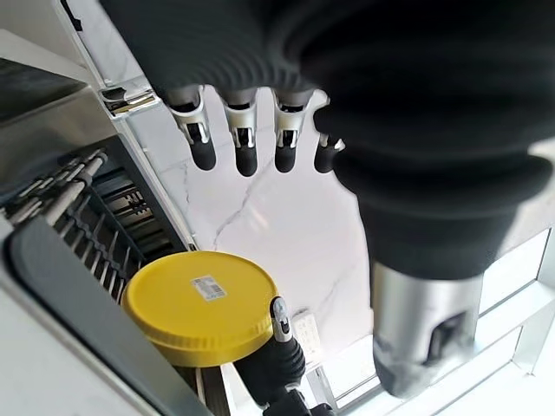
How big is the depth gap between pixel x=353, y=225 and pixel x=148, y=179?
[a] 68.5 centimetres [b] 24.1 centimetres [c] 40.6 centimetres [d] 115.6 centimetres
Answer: c
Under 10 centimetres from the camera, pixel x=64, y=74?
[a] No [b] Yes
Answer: a
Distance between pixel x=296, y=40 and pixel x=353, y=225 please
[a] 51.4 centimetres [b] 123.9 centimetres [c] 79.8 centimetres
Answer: c
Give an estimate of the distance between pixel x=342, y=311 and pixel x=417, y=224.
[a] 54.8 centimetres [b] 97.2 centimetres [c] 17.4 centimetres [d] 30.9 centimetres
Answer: b
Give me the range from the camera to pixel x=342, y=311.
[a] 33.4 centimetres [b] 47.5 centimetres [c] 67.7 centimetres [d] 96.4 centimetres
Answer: d
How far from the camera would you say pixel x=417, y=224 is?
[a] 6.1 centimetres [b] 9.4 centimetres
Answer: a
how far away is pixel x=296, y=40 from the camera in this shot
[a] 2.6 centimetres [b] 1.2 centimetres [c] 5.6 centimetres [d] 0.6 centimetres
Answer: c
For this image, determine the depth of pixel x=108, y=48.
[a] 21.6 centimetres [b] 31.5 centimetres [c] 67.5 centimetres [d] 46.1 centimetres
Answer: d
